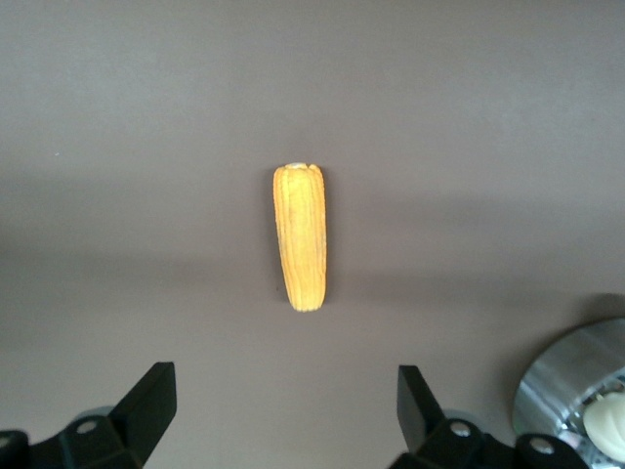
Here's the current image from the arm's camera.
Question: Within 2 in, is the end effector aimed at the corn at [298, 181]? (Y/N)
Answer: N

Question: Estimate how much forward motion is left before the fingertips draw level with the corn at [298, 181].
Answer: About 20.7 cm.

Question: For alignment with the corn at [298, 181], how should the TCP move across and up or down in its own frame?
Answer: Left: 0.3 cm and up: 8.8 cm.

